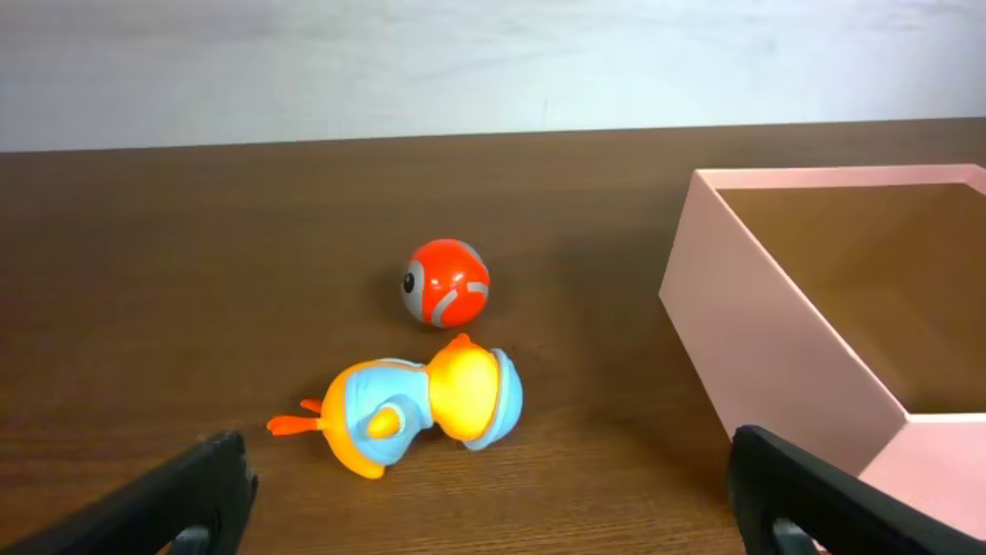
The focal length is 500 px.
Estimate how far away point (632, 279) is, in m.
0.388
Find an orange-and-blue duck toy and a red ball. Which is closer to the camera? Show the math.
Orange-and-blue duck toy: at (418, 407), depth ≈ 24.2 cm
Red ball: at (449, 281), depth ≈ 31.0 cm
Depths: 24.2 < 31.0
Answer: orange-and-blue duck toy
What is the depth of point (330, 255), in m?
0.413
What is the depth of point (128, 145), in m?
0.583
